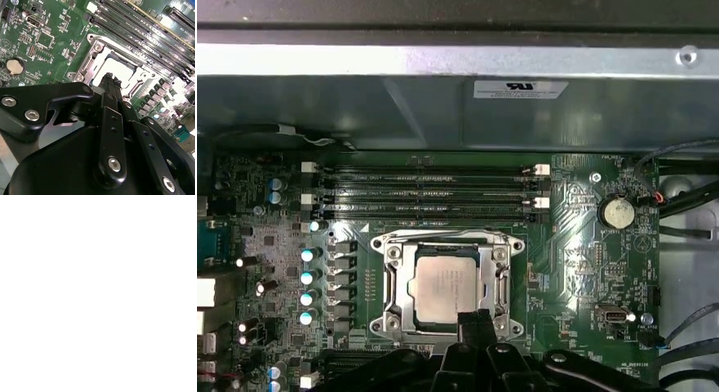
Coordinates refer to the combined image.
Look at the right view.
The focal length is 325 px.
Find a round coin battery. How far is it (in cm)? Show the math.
Position in the image: (619, 213)
Edge pixels: (597, 212), (635, 212)
Span in the image = 635 − 597 = 38 px
Actual span ≈ 2.4 cm
Distance from the camera = focal length × actual span ÷ span in the image = 325 × 2.4 ÷ 38 = 20.5 cm
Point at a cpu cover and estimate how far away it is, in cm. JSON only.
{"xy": [500, 282], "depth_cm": 21.1}
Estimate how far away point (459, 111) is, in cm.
13.7
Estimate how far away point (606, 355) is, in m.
0.21
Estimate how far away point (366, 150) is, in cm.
22.1
